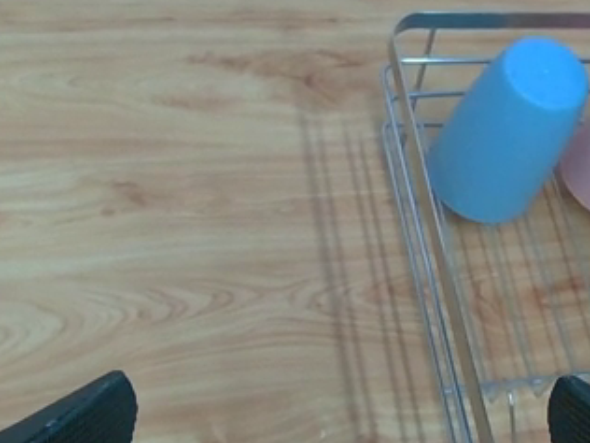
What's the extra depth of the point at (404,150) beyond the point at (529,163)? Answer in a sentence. Subtracting the depth of the point at (529,163) from that of the point at (404,150) gives 10.0 cm.
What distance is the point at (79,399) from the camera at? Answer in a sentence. Judging by eye, the point at (79,399) is 12.8 cm from the camera.
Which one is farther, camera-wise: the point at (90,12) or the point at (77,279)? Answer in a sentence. Of the pair the point at (90,12) and the point at (77,279), the one farther out is the point at (90,12).
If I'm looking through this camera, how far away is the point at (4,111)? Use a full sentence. The distance between the camera and the point at (4,111) comes out to 50.6 cm.
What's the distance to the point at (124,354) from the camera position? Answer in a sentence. The estimated depth of the point at (124,354) from the camera is 43.4 cm.
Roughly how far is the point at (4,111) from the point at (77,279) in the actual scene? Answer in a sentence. Taking depth into account, the point at (4,111) and the point at (77,279) are 13.4 cm apart.
